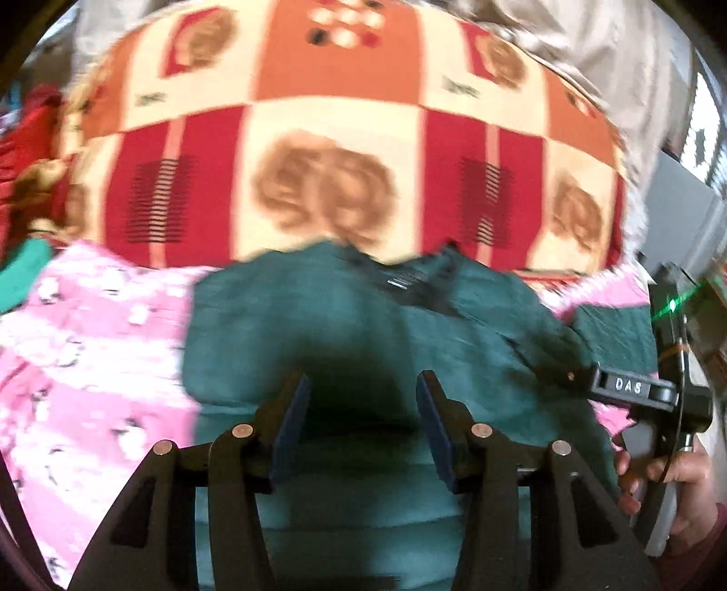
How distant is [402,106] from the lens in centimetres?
33.7

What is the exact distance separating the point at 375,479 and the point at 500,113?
53.9 cm

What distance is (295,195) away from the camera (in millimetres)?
357

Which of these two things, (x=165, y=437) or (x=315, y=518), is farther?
(x=165, y=437)

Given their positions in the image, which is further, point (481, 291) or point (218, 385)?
point (481, 291)

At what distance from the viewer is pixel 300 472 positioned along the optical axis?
6.77 inches

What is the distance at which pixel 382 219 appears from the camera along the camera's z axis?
38.7 cm

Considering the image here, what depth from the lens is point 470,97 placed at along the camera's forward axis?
13.35 inches

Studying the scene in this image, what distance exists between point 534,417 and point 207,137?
1.861 feet

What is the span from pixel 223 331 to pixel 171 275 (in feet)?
0.569

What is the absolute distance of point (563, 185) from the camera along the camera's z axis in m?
0.422

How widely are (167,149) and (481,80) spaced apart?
527 mm

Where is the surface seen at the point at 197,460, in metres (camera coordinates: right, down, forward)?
(-0.048, 0.045, 0.061)

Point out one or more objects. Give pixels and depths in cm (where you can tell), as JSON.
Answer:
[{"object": "jacket", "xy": [318, 328], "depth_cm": 24.9}, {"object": "grey cloth", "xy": [614, 55]}]

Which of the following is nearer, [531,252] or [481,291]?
[481,291]

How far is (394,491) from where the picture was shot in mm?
173

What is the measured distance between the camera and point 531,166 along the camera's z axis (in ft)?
1.295

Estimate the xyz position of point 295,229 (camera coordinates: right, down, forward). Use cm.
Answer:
(-9.4, -10.4, 36.8)
